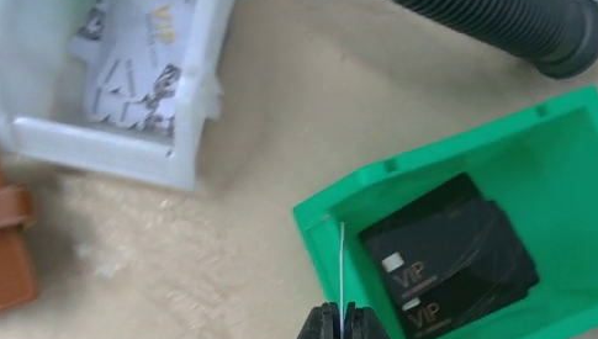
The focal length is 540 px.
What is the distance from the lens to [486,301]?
0.332 meters

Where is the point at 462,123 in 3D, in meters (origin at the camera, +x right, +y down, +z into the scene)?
(0.113, -0.031, 0.363)

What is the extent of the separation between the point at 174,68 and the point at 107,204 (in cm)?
9.8

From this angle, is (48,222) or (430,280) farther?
(48,222)

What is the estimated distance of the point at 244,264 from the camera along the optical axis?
34.9cm

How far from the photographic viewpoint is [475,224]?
1.117ft

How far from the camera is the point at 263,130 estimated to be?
1.199 feet

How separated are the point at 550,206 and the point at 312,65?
188 millimetres

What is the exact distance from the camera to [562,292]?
1.079 feet

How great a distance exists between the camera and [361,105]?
1.203 ft

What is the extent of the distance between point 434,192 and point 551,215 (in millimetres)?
82

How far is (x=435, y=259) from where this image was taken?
33.7 cm

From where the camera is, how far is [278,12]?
381 mm

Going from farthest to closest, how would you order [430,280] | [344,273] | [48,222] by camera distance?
[48,222] > [430,280] > [344,273]

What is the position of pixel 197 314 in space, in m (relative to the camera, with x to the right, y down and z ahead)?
(-0.064, 0.093, 0.344)

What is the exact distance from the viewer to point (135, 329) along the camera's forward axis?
0.343 m

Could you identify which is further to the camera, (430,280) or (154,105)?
(154,105)

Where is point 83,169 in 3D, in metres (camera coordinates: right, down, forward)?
(-0.139, 0.001, 0.363)

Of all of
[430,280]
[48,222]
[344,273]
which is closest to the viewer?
[344,273]

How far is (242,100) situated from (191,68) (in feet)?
0.264

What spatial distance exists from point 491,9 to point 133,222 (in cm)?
25.2

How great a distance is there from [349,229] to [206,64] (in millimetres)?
134
